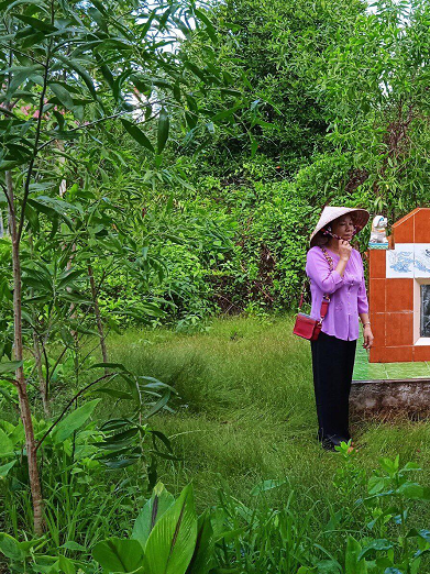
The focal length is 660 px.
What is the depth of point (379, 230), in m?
5.434
